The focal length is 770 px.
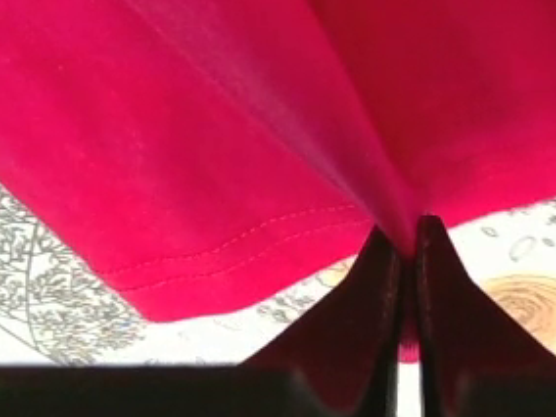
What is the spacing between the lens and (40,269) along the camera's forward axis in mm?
208

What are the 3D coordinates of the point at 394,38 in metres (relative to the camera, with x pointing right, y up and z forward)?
(0.022, 0.033, 0.144)

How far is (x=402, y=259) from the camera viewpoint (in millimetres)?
117

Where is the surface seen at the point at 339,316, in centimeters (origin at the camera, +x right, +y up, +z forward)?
(0.8, -1.3, 9.5)

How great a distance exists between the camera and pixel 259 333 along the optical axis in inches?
8.91

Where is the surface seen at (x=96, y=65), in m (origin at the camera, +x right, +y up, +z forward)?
(-0.034, 0.028, 0.155)

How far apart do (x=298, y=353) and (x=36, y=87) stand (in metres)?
0.097

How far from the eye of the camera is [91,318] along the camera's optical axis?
22.4 centimetres

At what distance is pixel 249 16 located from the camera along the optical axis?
13.4cm

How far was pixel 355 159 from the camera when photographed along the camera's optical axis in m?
0.138

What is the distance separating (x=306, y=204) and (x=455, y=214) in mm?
34

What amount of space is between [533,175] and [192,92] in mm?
75

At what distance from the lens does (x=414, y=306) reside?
10.1 centimetres

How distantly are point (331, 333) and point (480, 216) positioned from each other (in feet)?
0.317

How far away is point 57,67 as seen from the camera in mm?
155

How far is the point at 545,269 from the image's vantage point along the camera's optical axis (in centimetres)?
19.7
